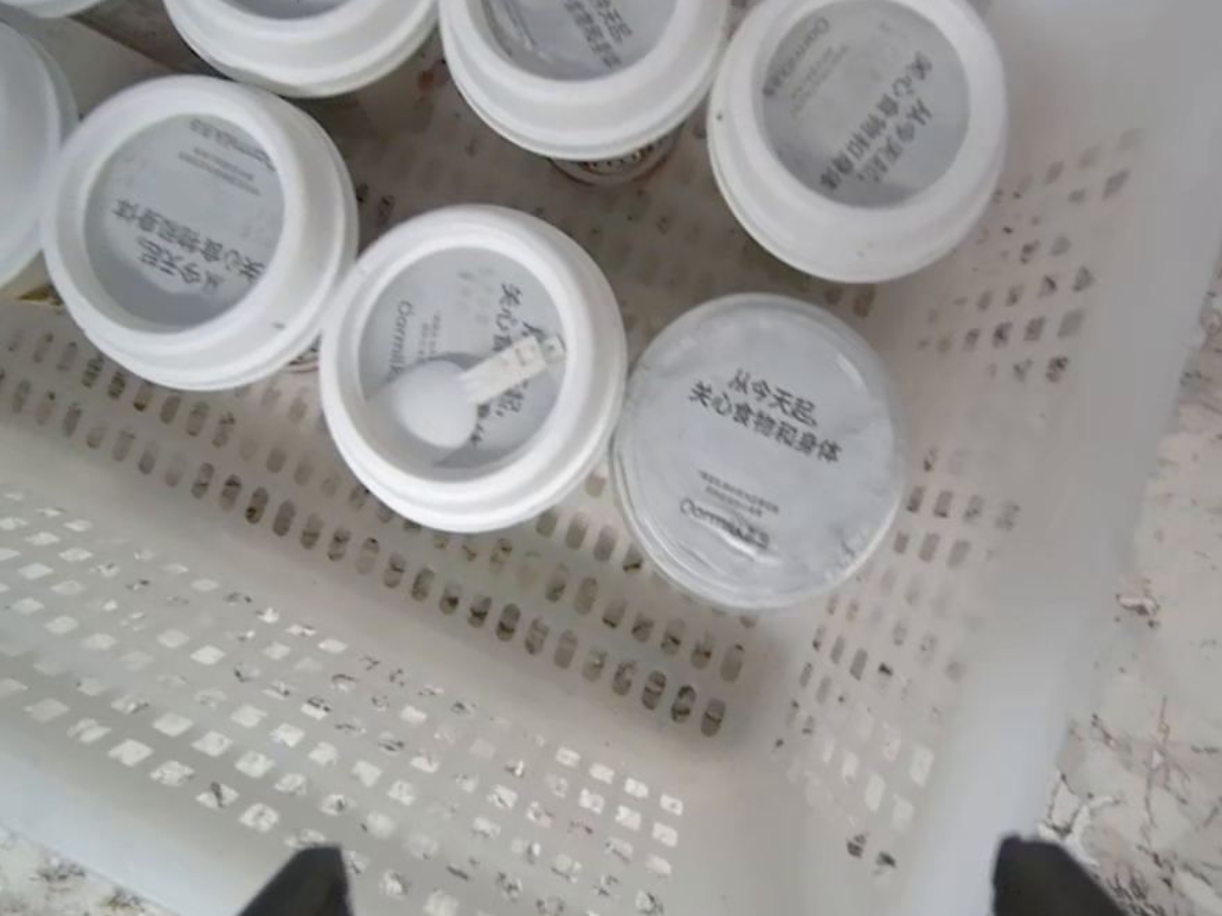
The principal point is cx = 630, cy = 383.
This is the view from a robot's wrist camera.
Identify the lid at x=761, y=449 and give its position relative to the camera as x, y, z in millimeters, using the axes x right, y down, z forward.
(27, 17, 230)
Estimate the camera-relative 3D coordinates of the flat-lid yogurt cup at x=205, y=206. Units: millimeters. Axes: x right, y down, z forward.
(-107, -38, 223)
